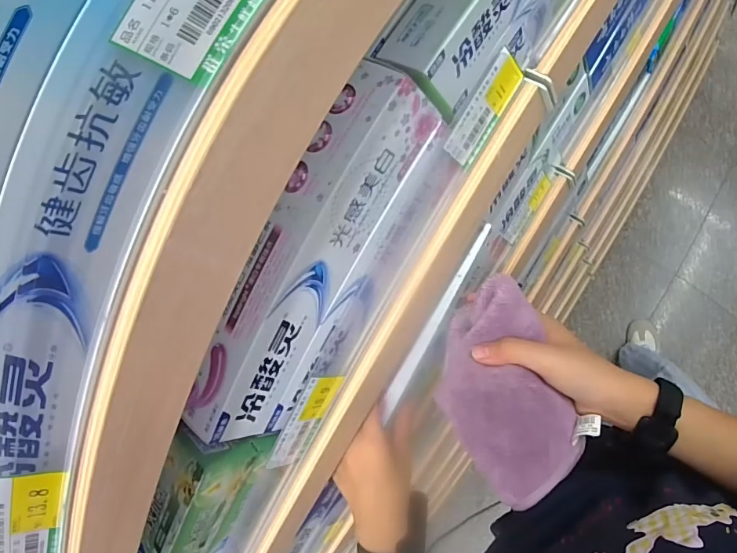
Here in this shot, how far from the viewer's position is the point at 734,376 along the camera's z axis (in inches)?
43.62

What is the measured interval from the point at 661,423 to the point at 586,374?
0.07 m

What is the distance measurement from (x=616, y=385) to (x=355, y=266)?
21.3 cm

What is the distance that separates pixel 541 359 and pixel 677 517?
15.1cm

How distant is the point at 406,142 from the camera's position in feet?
0.83

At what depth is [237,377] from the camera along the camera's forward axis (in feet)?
0.82

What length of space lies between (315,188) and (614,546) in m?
0.26

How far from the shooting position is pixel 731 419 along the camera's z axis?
0.926 ft

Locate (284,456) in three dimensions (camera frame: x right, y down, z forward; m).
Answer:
(-0.061, 0.125, 0.319)

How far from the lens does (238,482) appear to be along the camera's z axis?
295mm

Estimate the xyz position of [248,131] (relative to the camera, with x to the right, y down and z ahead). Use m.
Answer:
(-0.039, -0.047, 0.147)

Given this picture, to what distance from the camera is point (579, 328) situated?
134.3 cm

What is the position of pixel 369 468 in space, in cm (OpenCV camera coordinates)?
(-0.1, 16.2, 38.5)

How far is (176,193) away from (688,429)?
0.36m

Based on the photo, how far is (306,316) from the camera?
0.891ft

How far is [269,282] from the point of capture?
243 millimetres

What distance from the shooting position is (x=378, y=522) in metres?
0.38

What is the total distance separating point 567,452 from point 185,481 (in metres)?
0.27
